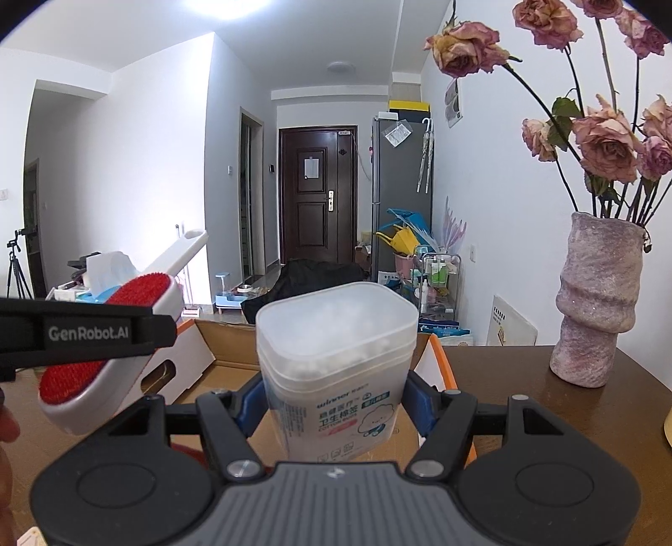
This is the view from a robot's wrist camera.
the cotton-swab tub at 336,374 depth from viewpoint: 0.1 m
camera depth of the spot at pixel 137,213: 2.5 m
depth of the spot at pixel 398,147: 2.6 m
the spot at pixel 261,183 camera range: 3.7 m
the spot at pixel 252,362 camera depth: 0.4 m
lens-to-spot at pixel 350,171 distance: 4.3 m
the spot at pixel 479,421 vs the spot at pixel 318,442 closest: the spot at pixel 479,421
